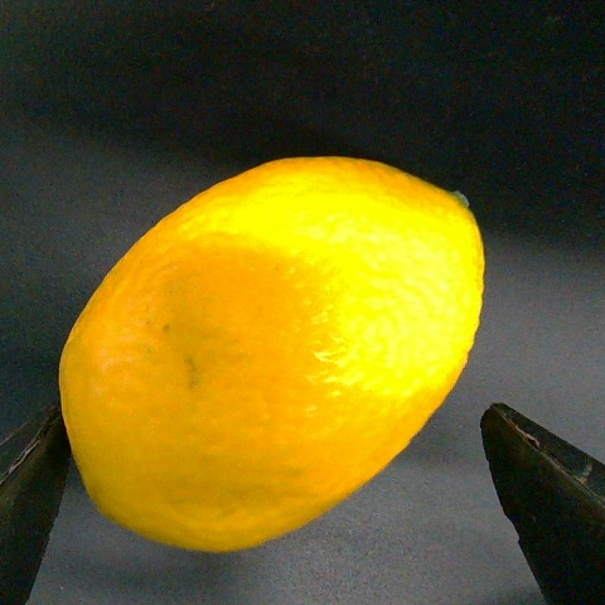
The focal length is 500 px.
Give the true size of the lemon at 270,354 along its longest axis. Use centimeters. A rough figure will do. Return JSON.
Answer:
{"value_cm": 8}
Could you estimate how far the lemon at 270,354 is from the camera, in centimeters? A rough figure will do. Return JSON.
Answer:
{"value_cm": 7}
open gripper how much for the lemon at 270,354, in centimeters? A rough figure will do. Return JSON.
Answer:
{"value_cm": 5}
